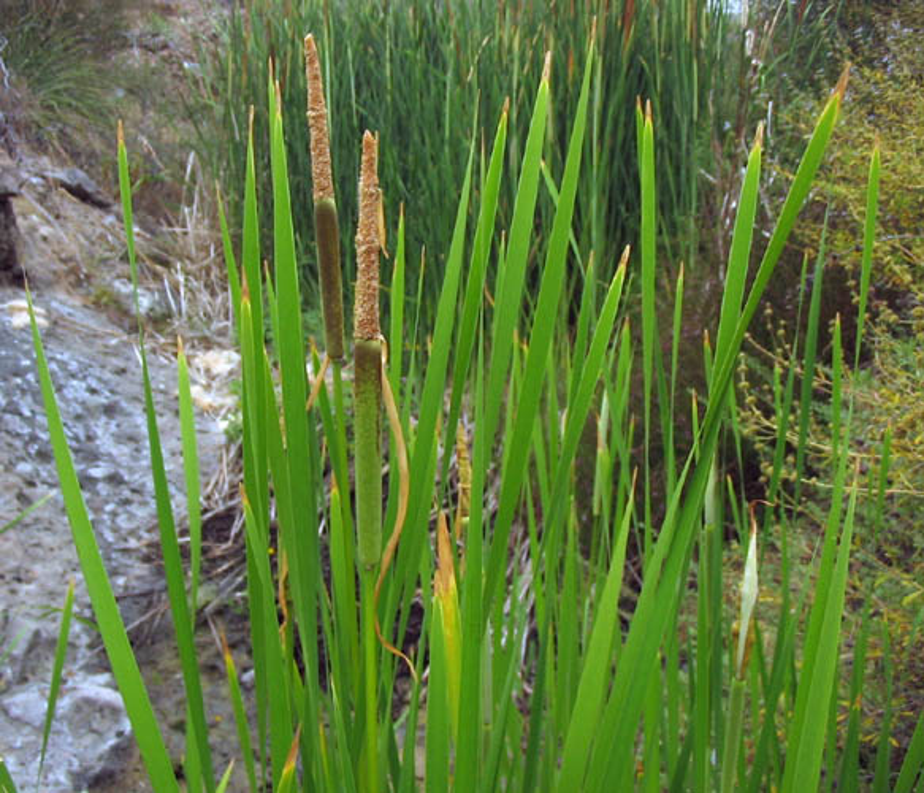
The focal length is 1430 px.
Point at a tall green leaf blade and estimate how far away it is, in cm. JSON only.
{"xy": [538, 344], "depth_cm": 135.8}
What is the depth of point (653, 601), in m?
1.388
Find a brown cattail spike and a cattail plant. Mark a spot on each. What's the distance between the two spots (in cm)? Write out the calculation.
Brown cattail spike: at (368, 246), depth ≈ 124.8 cm
Cattail plant: at (324, 210), depth ≈ 129.2 cm
Difference in the image plane ≈ 5.7 cm
Depth difference = 129.2 - 124.8 = 4.4 cm
Total distance = √(difference in the image plane² + depth difference²) = √(5.7² + 4.4²) = 7.2 cm
